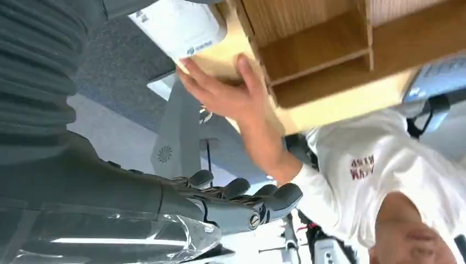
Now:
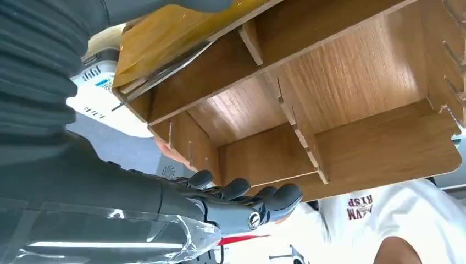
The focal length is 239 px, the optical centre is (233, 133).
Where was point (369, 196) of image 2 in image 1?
[371, 157]
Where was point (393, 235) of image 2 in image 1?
[394, 190]
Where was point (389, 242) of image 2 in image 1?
[390, 196]
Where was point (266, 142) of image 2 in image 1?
[313, 35]
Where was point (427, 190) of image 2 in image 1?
[424, 150]
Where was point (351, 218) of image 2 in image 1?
[354, 177]
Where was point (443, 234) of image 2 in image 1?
[440, 188]
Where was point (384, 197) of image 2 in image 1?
[385, 157]
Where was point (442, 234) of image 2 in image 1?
[438, 187]
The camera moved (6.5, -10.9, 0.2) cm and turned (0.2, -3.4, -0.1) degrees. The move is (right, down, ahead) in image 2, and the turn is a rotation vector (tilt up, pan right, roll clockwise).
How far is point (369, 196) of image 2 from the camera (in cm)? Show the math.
In image 1: (371, 157)
Lens distortion: small
Corrected for the turn = (371, 157) rotated by (-0.2, 3.4, 0.1) degrees = (391, 159)
Disparity in y = 159 − 196 = -37 px
Pixels from centre = 159 − 133 = 26 px
Depth = (focal length × move down − pixels from centre × move ahead) ÷ disparity = (239 × (-10.9) − 26 × 0.2) ÷ (-37) = (-2605.1 − 5.2) ÷ (-37) = -2610.3 ÷ (-37) = 70.5 cm
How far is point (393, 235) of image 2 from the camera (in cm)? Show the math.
In image 1: (394, 190)
Lens distortion: small
Corrected for the turn = (394, 190) rotated by (-0.2, 3.4, 0.1) degrees = (416, 194)
Disparity in y = 194 − 235 = -41 px
Pixels from centre = 194 − 133 = 61 px
Depth = (focal length × move down − pixels from centre × move ahead) ÷ disparity = (239 × (-10.9) − 61 × 0.2) ÷ (-41) = (-2605.1 − 12.2) ÷ (-41) = -2617.3 ÷ (-41) = 63.8 cm
